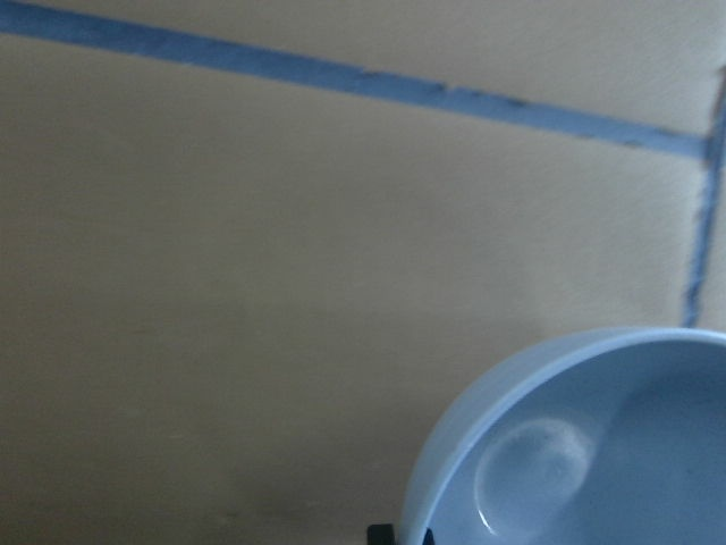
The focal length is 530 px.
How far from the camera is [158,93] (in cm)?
17.9

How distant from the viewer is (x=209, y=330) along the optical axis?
0.189 metres

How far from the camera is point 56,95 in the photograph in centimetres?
17.2

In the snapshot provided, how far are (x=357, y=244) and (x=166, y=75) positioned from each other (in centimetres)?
8.8

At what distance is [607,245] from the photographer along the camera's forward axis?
0.731 ft

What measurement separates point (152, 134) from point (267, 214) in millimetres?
46

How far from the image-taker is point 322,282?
196mm

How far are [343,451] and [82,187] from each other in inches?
5.21

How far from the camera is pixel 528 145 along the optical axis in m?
0.210

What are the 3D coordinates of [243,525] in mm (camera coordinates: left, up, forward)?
(45, -93, 196)

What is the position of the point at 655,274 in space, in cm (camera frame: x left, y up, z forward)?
(-12.7, 0.1, 22.9)

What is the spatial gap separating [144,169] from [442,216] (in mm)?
109

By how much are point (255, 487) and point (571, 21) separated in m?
0.219

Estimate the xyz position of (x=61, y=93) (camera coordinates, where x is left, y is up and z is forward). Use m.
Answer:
(0.099, 0.060, 0.172)

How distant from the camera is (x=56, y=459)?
17.9cm

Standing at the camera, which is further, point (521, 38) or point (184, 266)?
point (521, 38)

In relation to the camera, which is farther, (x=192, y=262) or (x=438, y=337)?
(x=438, y=337)

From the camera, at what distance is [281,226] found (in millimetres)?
191

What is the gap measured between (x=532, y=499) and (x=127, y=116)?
20.3cm

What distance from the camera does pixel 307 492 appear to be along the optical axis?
0.201 metres
